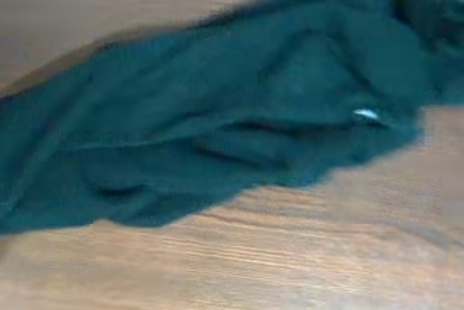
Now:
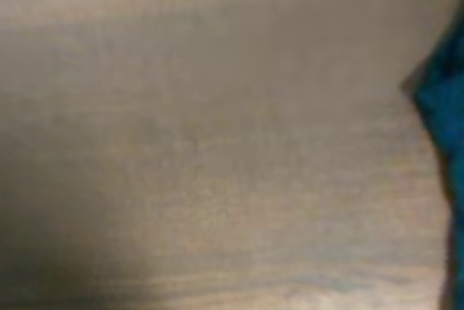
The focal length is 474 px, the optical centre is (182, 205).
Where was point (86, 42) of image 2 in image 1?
out of view
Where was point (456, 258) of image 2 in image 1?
out of view
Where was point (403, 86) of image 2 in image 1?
out of view
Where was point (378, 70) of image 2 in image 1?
out of view
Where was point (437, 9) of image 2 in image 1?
out of view
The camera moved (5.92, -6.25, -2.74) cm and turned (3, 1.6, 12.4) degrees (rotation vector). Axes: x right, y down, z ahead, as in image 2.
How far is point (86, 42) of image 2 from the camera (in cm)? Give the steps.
Same point in image 1: out of view, so can't triangulate
Depth ≈ 43.3 cm
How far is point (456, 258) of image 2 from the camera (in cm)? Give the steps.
Same point in image 1: out of view, so can't triangulate
Depth ≈ 38.5 cm
